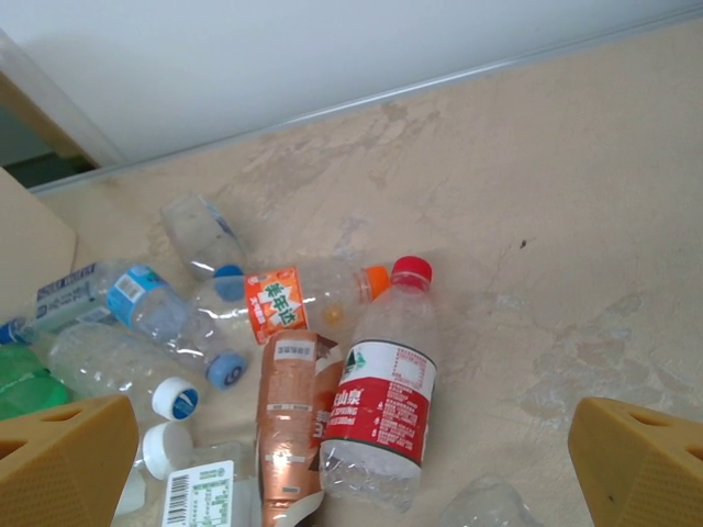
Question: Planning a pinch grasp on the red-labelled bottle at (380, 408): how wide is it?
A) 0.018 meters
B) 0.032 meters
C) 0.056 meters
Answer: C

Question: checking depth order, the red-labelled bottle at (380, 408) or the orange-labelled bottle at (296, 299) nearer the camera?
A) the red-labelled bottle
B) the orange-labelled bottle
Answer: A

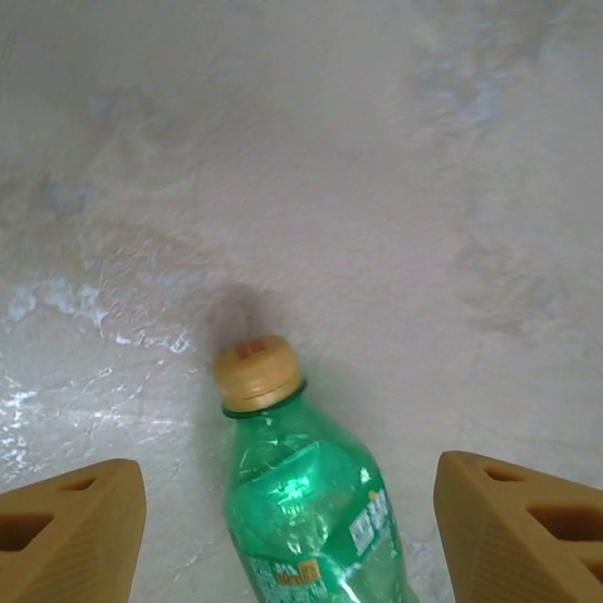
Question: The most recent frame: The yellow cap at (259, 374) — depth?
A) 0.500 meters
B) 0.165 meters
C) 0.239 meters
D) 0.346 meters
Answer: B

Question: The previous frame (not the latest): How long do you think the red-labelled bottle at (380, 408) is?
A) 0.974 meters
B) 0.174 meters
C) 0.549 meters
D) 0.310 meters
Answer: B

